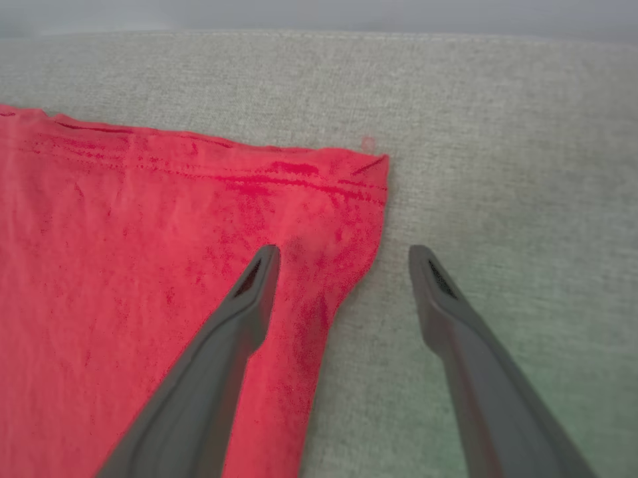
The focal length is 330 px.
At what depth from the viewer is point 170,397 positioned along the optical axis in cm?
6.2

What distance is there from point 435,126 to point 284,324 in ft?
0.331

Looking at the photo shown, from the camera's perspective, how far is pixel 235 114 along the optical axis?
157mm

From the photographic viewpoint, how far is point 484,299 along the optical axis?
0.371 ft

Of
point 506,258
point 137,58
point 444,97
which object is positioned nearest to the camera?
point 506,258

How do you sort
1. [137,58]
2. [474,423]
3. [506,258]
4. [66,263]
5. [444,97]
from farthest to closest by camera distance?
1. [137,58]
2. [66,263]
3. [444,97]
4. [506,258]
5. [474,423]

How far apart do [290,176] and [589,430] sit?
140mm

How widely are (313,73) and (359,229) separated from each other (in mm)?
82

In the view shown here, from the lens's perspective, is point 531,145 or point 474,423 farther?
point 531,145

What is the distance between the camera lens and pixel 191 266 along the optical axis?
13.9cm

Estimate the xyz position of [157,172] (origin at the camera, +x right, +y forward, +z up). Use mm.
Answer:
(-75, 155, 31)

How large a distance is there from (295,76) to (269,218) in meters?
0.073

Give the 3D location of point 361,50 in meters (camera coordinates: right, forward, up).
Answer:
(0.020, 0.150, 0.090)

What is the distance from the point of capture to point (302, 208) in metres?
0.131

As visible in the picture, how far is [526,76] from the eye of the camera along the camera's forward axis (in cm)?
12.8

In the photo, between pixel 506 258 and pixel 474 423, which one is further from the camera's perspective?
pixel 506 258

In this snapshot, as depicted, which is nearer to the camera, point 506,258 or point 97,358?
point 506,258

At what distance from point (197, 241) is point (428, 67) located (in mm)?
127

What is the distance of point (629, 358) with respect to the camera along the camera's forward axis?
10.0 centimetres

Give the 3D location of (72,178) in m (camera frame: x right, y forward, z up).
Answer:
(-0.124, 0.166, 0.030)

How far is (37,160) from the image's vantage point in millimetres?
173

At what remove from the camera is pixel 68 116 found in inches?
6.98
